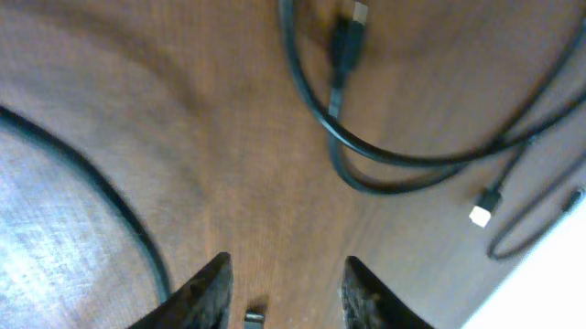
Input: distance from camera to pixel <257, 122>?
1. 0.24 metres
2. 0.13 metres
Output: 2. 0.13 metres
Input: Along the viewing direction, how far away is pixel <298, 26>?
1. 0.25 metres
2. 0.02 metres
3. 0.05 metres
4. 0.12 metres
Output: 4. 0.12 metres
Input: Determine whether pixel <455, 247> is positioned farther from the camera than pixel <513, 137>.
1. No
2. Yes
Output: 2. Yes
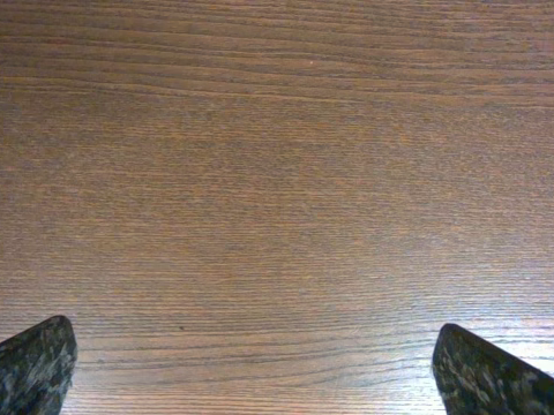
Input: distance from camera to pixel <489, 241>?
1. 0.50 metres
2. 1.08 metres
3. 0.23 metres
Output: 3. 0.23 metres
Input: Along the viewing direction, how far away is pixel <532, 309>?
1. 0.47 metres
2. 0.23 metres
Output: 2. 0.23 metres
